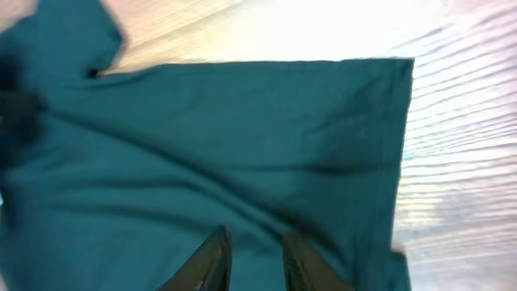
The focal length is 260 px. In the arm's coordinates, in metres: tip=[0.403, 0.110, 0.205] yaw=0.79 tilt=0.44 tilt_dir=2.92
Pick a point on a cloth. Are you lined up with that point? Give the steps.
Cloth: pixel (210, 137)
Spot straight below the gripper: (301, 165)
Error right in the picture ≈ -0.110 m
Error up in the picture ≈ 0.032 m
Picture right, in the arm's axes = (cos(yaw), sin(yaw)) = (cos(0.79), sin(0.79)) = (0.704, 0.710)
Picture up, in the arm's axes = (-sin(yaw), cos(yaw)) = (-0.710, 0.704)
Move = error right × picture right + error up × picture up = -0.110 × (0.704, 0.710) + 0.032 × (-0.710, 0.704) = (-0.100, -0.056) m
New position = tip + move = (0.403, 0.110) + (-0.100, -0.056) = (0.303, 0.054) m
Length of the move = √((-0.100)² + (-0.056)²) = 0.115 m
Lined up (within 0.02 m)? 0.115 ≥ 0.02, so no
